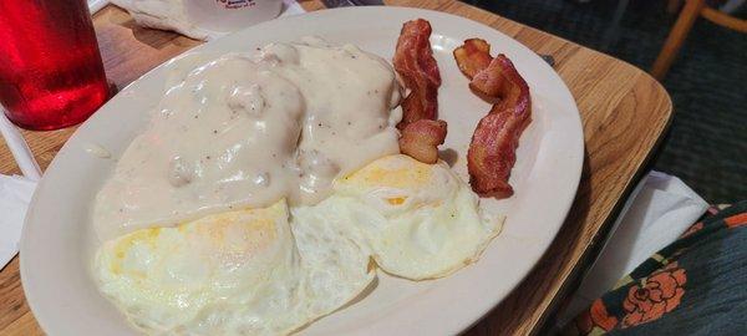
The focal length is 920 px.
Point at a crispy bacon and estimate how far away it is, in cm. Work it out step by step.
Pixel: (497, 121)
Edge pixels: (486, 42), (498, 197)
Size in pixels = √((498 - 486)² + (197 - 42)²) = 155 px
Actual size ≈ 8.8 cm
Depth = focal length × actual size / size in pixels = 920 × 8.8 / 155 = 52.2 cm
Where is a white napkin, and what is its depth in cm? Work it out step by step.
Pixel: (638, 235)
Edge pixels: (558, 325), (685, 184)
Size in pixels = √((685 - 558)² + (325 - 184)²) = 190 px
Actual size ≈ 11.9 cm
Depth = focal length × actual size / size in pixels = 920 × 11.9 / 190 = 57.6 cm
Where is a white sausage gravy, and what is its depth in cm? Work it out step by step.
Pixel: (253, 135)
Edge pixels: (96, 197), (395, 77)
Size in pixels = √((395 - 96)² + (197 - 77)²) = 322 px
Actual size ≈ 17.0 cm
Depth = focal length × actual size / size in pixels = 920 × 17.0 / 322 = 48.6 cm
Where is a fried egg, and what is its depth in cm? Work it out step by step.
Pixel: (407, 217)
Edge pixels: (293, 209), (494, 234)
Size in pixels = √((494 - 293)² + (234 - 209)²) = 203 px
Actual size ≈ 10.4 cm
Depth = focal length × actual size / size in pixels = 920 × 10.4 / 203 = 47.1 cm
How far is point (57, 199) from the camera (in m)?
0.468
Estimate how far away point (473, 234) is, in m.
0.466
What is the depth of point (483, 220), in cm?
47.3
